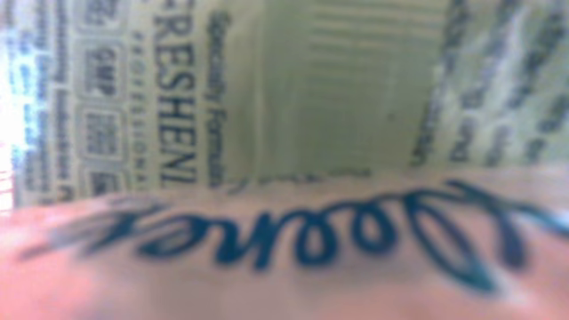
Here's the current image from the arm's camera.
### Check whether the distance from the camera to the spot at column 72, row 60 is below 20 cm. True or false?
true

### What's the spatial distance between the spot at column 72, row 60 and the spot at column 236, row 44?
6.9 cm

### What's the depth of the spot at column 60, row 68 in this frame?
11.9 cm

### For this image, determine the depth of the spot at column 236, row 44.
11.4 cm

